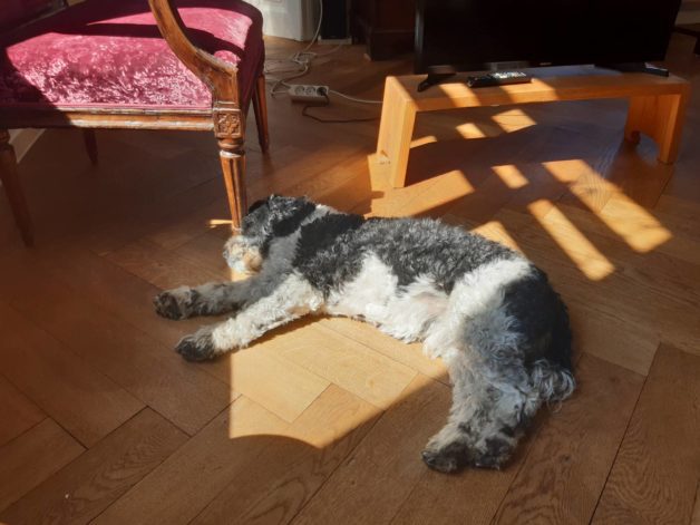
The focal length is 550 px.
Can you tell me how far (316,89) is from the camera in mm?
2645

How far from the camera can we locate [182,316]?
4.36 feet

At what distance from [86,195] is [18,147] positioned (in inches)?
18.8

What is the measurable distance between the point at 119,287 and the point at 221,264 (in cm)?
27

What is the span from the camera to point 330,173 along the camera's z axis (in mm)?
2039

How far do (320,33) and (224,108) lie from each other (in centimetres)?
246

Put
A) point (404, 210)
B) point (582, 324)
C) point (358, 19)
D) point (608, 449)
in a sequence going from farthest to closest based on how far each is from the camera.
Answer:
point (358, 19)
point (404, 210)
point (582, 324)
point (608, 449)

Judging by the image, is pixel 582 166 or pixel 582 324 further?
pixel 582 166

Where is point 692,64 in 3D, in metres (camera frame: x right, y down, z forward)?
(2.06, -1.19, 3.29)

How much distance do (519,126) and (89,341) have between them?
198 centimetres

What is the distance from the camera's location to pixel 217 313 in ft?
4.43

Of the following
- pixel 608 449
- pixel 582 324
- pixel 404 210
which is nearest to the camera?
pixel 608 449

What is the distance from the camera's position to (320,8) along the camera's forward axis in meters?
3.47

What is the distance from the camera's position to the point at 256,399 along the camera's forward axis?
3.72ft

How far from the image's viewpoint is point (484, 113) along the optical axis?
8.51 ft

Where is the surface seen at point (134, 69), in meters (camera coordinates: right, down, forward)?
(-0.51, -0.46, 1.30)

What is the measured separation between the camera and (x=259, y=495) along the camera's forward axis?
955 mm

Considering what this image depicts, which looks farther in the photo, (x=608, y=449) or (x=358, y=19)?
(x=358, y=19)

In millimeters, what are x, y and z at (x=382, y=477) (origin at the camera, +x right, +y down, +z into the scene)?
(59, 389, 989)

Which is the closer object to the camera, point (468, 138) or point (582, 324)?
point (582, 324)

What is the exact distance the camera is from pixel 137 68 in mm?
1301

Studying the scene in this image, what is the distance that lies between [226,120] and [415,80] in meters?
0.92

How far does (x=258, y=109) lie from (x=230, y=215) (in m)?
0.50
